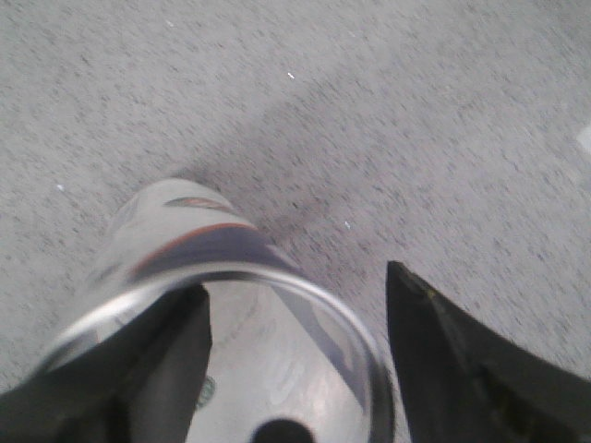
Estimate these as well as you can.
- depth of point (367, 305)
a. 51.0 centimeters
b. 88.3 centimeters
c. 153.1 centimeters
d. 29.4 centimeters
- d. 29.4 centimeters
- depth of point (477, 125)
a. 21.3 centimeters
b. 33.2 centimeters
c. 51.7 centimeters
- b. 33.2 centimeters
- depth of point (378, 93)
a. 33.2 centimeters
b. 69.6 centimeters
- a. 33.2 centimeters
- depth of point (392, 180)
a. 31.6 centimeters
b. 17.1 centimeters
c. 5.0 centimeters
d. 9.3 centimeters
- a. 31.6 centimeters
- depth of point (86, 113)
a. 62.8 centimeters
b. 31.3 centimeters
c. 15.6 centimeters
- b. 31.3 centimeters
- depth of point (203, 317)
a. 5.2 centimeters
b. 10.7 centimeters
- b. 10.7 centimeters
